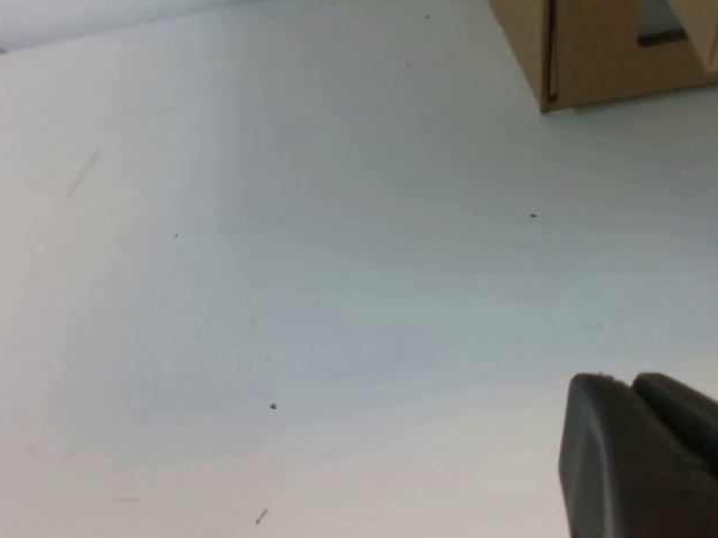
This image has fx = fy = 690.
- What is the depth value of the spot at pixel column 379, row 22 (inches)? A rough figure will do.
- 23 inches.
- Depth check: which is nearer the camera, the spot at pixel column 428, row 289 or the spot at pixel column 501, row 503?
- The spot at pixel column 501, row 503.
- The spot at pixel column 414, row 62 or the spot at pixel column 117, row 324: which one is nearer the camera?
- The spot at pixel column 117, row 324.
- Along the viewing direction, how far away is the spot at pixel column 214, row 331 (inches)? A rough figure will do.
- 14 inches.
- Depth of the spot at pixel column 12, row 388 from the viewer (inches)? A rough figure will do.
- 14 inches.
